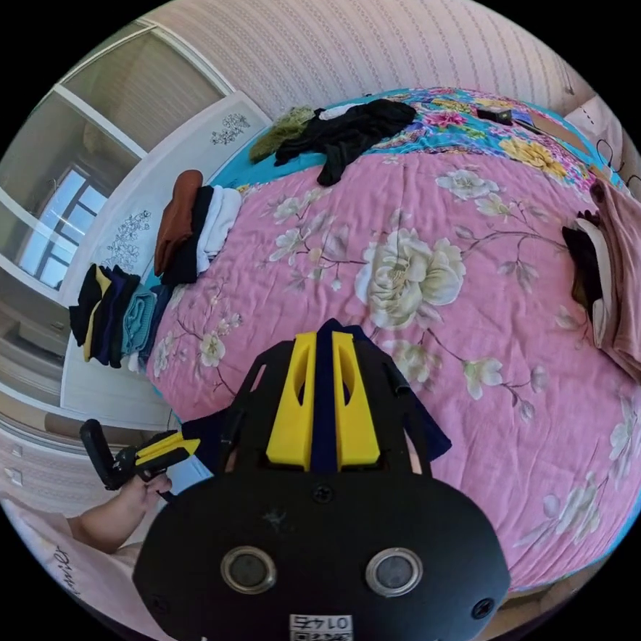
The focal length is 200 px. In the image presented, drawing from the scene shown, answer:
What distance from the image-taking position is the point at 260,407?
0.237 ft

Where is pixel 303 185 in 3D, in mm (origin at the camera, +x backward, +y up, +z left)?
(-457, 344, 44)

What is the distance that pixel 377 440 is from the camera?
0.060 meters

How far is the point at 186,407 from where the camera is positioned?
0.357m

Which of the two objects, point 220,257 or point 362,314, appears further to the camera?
point 220,257

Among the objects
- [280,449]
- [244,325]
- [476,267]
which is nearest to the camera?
[280,449]

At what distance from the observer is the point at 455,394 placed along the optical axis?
174mm

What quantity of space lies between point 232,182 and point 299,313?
90.3 centimetres

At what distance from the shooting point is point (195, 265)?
0.484 m

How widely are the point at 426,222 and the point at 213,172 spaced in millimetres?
1243

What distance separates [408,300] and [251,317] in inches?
10.23

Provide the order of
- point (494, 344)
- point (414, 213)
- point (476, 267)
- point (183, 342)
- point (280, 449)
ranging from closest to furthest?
point (280, 449) < point (494, 344) < point (476, 267) < point (414, 213) < point (183, 342)

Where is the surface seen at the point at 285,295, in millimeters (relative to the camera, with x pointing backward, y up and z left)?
(-341, 43, 60)

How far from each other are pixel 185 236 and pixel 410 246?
0.512 m

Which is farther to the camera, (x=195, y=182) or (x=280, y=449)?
(x=195, y=182)

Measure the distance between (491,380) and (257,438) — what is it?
22.7cm

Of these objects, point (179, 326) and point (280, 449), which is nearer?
point (280, 449)

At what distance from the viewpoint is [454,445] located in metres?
0.154

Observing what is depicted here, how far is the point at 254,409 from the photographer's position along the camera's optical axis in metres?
0.071

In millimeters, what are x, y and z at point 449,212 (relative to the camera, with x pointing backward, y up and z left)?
(-257, 172, -199)

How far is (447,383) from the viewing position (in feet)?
0.599

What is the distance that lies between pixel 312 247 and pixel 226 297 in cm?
20.6

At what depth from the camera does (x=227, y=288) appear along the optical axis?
416 mm
